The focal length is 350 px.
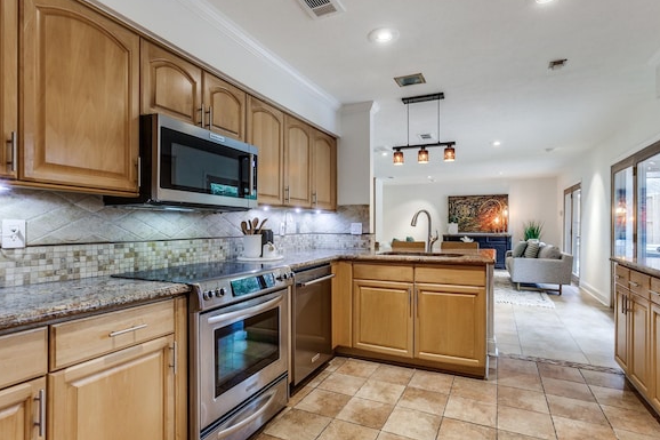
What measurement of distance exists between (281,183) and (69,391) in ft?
6.49

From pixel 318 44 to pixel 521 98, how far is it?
86.6 inches

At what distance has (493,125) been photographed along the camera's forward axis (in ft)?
14.3

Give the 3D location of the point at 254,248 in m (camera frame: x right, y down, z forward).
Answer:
(-0.56, 0.21, 2.58)

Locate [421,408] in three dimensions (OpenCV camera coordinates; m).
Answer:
(0.58, 1.19, 2.18)

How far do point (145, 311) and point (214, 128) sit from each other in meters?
1.22

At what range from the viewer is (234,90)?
2.39 meters

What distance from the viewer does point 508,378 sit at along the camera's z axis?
2.61 meters

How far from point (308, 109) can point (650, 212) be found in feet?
12.7

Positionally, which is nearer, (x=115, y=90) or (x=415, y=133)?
(x=115, y=90)

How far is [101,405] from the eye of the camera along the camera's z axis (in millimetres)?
1244

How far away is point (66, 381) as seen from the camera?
1.15 m

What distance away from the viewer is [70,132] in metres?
1.48

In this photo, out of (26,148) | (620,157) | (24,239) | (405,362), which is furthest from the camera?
(620,157)

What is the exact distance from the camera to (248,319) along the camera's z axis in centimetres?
188

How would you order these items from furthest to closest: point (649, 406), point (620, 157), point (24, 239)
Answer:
1. point (620, 157)
2. point (649, 406)
3. point (24, 239)

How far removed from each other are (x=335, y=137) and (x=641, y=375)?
3.08 m

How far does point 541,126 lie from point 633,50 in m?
1.99

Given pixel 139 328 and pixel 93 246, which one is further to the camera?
pixel 93 246

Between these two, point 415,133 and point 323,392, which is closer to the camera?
point 323,392

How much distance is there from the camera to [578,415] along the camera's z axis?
208 centimetres

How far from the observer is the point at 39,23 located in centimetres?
138

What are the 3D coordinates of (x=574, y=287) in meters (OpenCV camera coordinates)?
(4.47, 1.23, 6.30)
